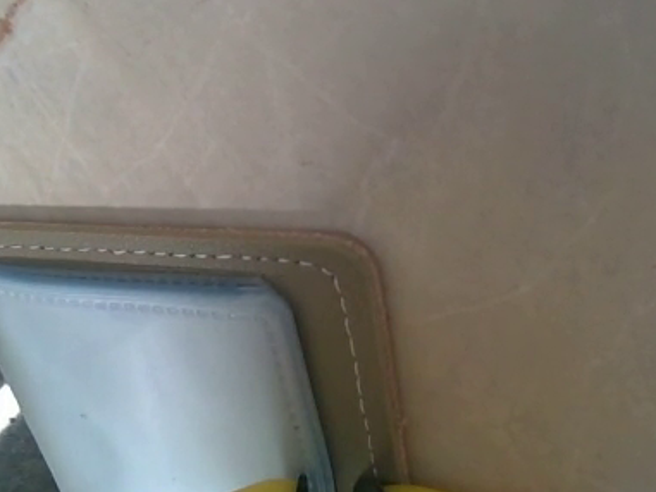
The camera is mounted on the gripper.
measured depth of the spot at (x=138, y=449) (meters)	0.10
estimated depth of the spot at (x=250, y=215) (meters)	0.08
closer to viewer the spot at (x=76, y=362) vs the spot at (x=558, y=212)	spot at (x=558, y=212)
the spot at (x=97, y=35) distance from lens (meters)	0.07
